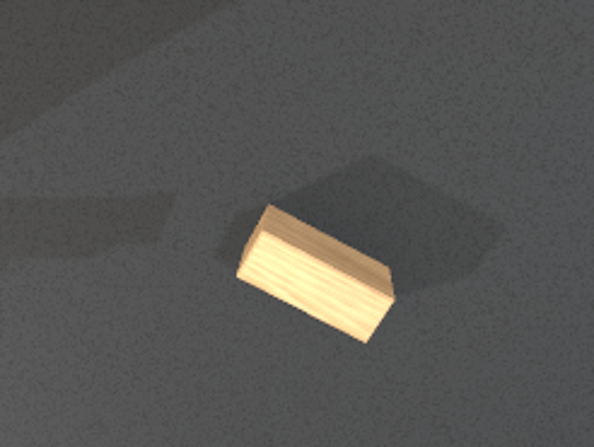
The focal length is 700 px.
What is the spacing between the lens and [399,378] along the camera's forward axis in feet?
1.506

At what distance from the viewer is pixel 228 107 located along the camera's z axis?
15.86 inches

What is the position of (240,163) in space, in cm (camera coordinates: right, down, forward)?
(-3.4, -3.6, 41.4)

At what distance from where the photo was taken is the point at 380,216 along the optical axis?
0.421 m

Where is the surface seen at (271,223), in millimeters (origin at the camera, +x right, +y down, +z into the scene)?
(-14, 0, 395)

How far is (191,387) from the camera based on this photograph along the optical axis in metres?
0.469

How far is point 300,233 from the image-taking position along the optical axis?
0.405 meters

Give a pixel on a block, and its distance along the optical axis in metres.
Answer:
(317, 274), 0.385 metres

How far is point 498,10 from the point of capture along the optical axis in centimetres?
37.8

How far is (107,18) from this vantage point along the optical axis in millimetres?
389

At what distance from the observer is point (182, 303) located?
0.448 meters
